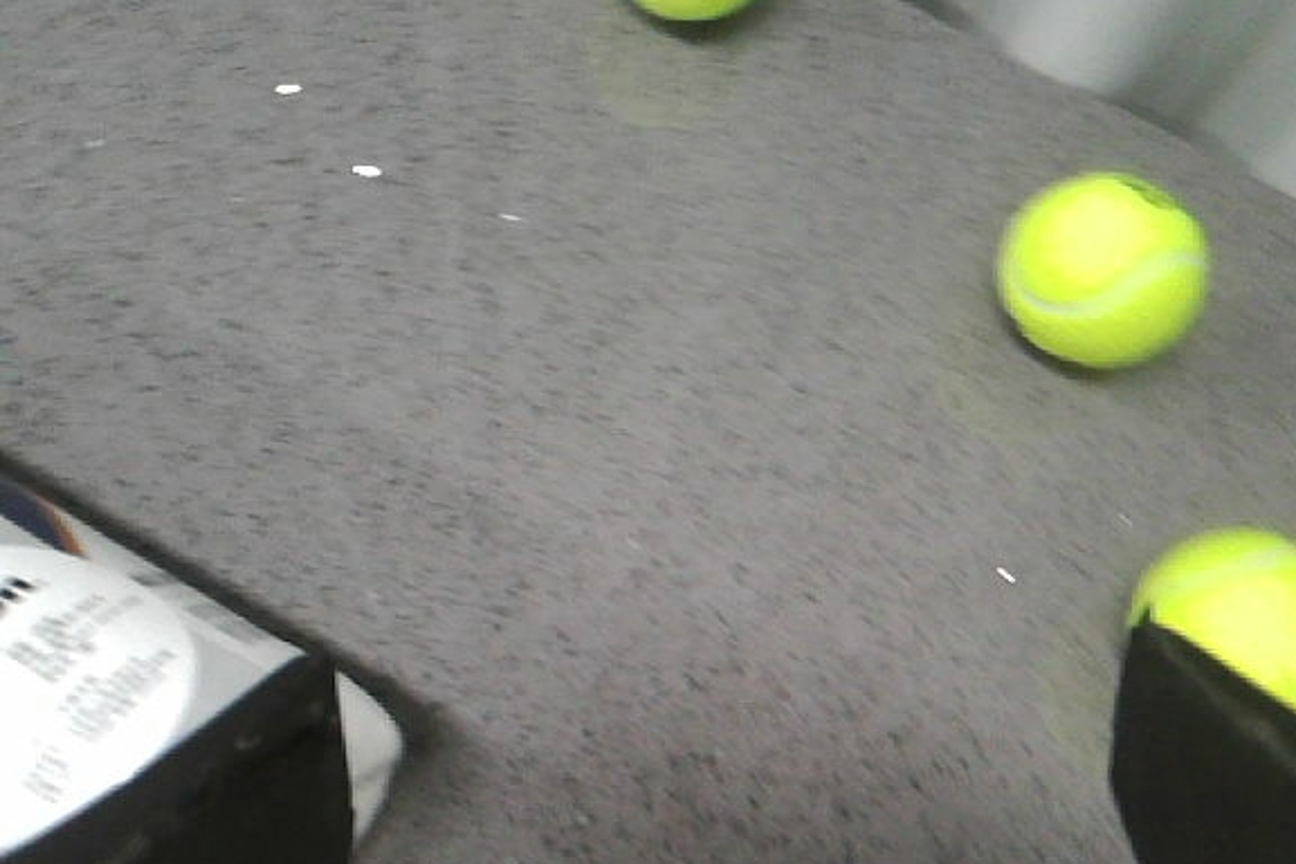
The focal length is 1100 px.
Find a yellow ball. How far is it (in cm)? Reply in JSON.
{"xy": [1101, 254], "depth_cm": 36.9}
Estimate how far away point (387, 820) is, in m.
0.30
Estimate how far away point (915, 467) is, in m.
0.38
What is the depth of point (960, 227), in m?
0.44
